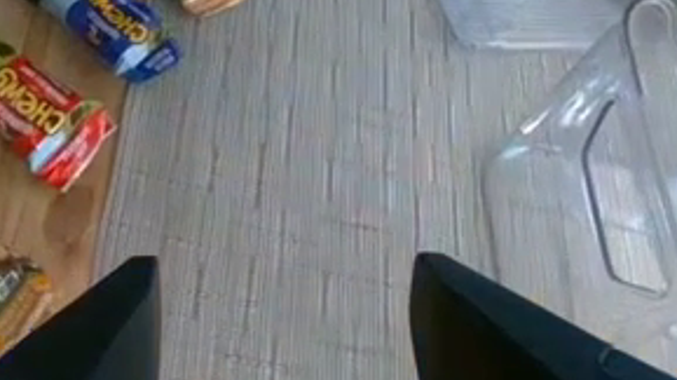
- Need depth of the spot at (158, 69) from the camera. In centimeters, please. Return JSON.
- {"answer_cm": 32.4}
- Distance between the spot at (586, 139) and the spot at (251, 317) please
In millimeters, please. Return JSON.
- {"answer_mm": 226}
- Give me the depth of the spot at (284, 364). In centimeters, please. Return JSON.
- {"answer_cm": 30.1}
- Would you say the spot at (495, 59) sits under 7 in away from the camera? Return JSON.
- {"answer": false}
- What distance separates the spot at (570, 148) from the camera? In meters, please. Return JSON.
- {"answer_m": 0.426}
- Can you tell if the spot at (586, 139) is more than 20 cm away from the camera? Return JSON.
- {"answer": true}
